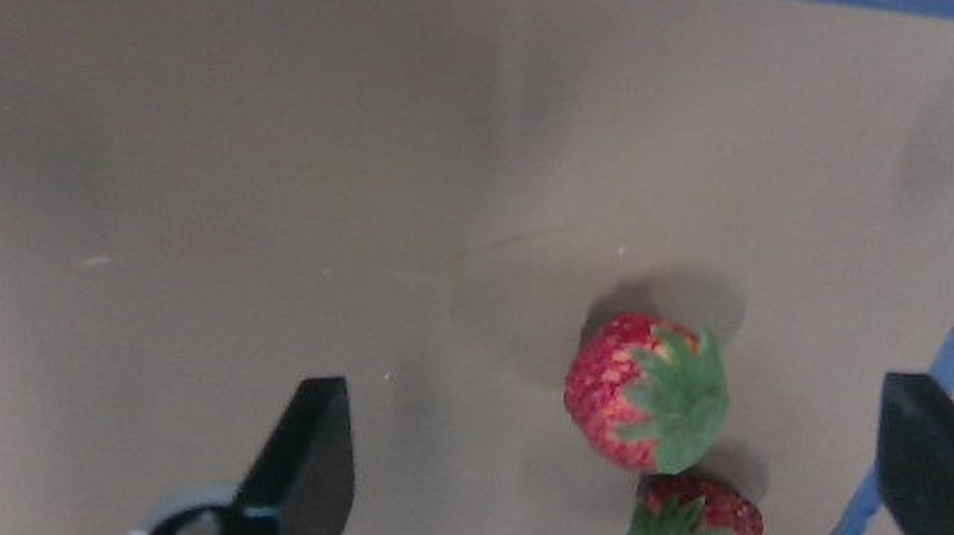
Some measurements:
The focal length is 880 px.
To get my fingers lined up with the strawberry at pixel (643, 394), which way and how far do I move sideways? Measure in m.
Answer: right: 0.006 m
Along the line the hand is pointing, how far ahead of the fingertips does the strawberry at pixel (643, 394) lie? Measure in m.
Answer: 0.007 m
